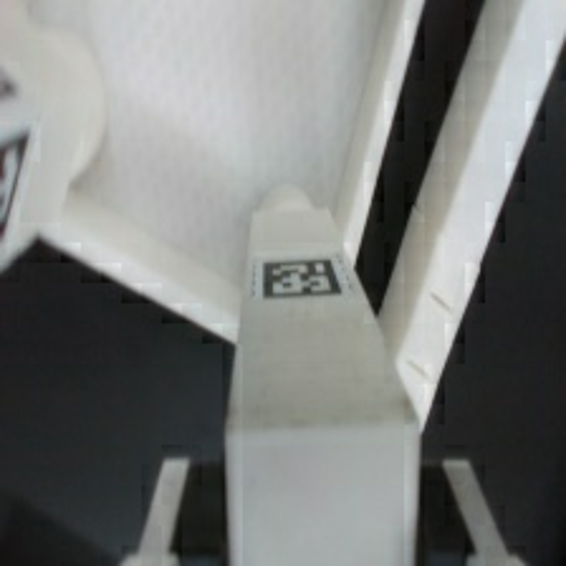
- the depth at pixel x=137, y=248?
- 17.6 cm or so.
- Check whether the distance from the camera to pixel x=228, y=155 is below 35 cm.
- yes
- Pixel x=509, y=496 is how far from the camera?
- Pixel x=509, y=496 sits about 23.3 cm away.
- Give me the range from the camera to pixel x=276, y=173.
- It's about 18.7 cm away.
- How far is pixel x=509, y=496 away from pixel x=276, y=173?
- Approximately 17.3 cm.
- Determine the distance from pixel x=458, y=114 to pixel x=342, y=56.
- Best guess: 5.5 cm.
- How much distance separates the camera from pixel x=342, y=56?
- Looks like 18.0 cm.
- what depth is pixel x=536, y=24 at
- That's 15.9 cm.
